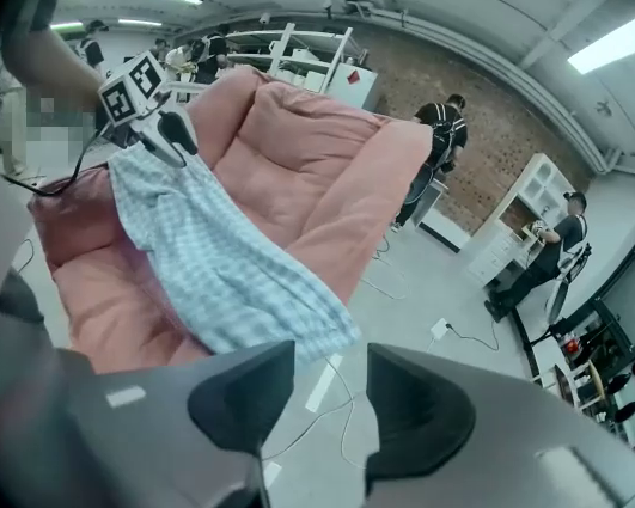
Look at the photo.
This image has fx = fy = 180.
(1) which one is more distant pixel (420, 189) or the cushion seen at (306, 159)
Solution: I think pixel (420, 189).
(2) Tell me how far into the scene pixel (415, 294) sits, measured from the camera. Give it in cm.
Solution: Roughly 133.2cm from the viewpoint.
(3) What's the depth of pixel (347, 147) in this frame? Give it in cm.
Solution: Around 38.0cm.
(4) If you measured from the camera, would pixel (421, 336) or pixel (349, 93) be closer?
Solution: Should be pixel (421, 336).
